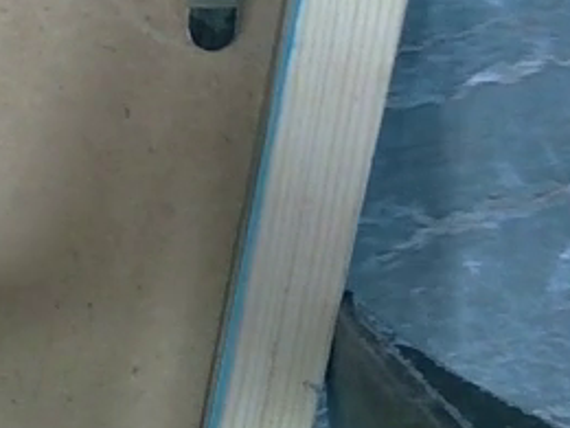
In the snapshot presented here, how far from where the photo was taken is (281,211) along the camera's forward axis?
149 millimetres

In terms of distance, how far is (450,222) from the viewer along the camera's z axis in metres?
0.163

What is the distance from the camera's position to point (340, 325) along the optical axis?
0.135m

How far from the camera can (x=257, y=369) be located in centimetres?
15.2

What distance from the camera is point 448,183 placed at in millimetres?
162

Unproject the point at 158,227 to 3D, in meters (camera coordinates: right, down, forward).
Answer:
(-0.021, 0.002, 0.154)

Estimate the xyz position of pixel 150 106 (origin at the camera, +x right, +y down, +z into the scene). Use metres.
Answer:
(-0.022, -0.017, 0.149)

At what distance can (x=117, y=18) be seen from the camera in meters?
0.146

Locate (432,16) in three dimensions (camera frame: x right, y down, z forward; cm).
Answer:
(2.3, -3.2, 15.7)

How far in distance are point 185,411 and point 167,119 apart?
0.050 metres

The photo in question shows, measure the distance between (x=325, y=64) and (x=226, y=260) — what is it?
3.5 cm

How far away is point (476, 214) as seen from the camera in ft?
0.534

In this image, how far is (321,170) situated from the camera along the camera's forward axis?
14.9cm

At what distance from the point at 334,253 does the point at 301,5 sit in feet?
0.126

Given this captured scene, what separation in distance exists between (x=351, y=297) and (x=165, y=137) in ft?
0.131

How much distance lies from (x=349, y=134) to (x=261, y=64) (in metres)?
0.018

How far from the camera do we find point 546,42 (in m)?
0.160

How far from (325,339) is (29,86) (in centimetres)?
6.2
